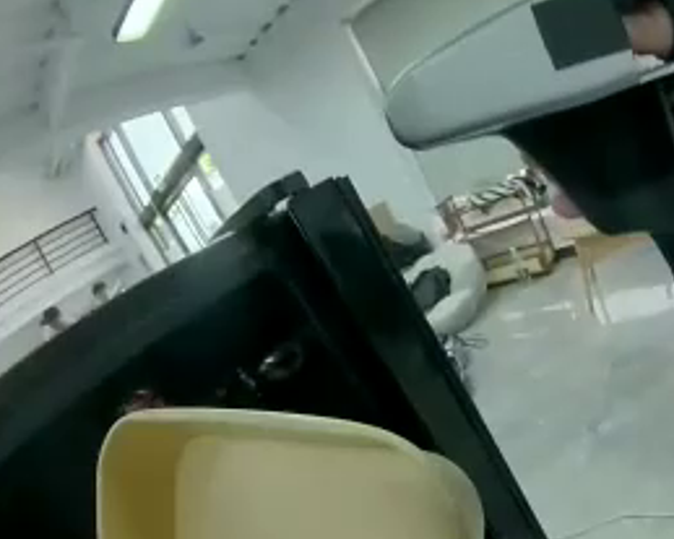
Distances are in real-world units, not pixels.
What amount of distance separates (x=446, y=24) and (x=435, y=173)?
4.225 ft

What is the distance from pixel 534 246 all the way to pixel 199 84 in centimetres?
337.2

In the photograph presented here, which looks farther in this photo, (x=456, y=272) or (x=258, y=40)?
(x=258, y=40)

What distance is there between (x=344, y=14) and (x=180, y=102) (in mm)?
1616

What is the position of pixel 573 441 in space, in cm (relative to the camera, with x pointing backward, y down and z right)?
(-126.2, 66.9, 91.6)

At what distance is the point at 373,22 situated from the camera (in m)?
3.34

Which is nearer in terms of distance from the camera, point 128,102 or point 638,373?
point 638,373

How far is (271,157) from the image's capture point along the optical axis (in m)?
4.41

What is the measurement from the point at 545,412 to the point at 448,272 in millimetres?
1788

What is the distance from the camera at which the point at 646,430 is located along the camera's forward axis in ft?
3.46

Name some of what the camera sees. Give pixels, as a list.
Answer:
- container (271, 503)
- fridge (50, 477)

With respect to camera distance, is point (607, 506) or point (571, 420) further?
point (571, 420)

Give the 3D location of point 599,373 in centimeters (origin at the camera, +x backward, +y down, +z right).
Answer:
(-148.5, 44.7, 118.5)

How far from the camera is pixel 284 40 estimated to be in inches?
147.02

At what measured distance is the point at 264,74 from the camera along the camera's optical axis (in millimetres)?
4005

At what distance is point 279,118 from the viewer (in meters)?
4.14

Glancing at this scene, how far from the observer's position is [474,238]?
3.26 meters

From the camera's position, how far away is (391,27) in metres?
3.29
